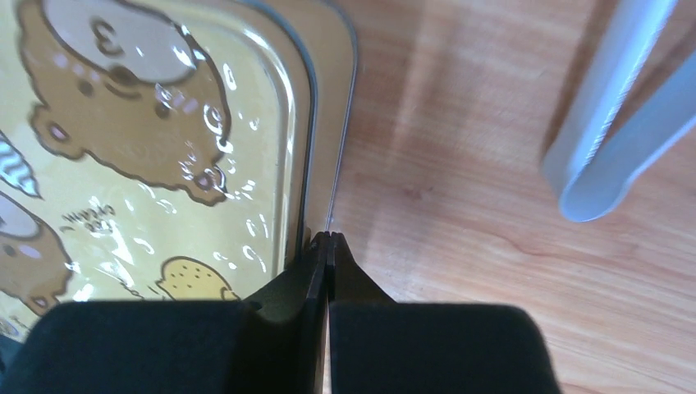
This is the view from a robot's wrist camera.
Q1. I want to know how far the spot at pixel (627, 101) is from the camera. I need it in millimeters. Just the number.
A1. 123

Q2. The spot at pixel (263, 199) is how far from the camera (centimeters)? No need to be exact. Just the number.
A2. 10

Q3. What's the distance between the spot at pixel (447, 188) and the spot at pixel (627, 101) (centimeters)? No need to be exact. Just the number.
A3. 7

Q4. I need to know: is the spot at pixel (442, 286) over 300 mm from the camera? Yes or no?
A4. no

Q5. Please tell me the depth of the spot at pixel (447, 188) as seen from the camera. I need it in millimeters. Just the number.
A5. 156

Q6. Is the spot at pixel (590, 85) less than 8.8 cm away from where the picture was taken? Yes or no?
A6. no

